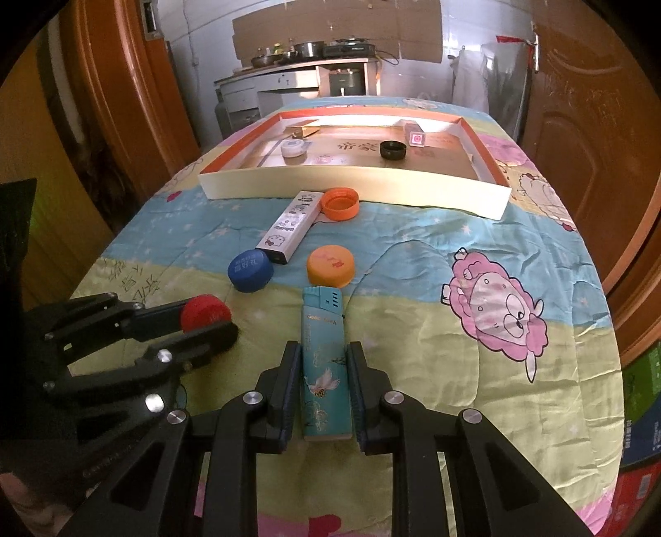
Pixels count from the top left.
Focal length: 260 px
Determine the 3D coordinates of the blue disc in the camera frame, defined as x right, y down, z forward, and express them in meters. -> -0.047, -0.009, 0.158
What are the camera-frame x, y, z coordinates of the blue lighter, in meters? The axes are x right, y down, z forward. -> 0.000, 0.048, 0.107
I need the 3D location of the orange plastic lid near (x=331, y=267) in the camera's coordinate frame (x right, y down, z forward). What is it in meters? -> 0.003, -0.009, 0.152
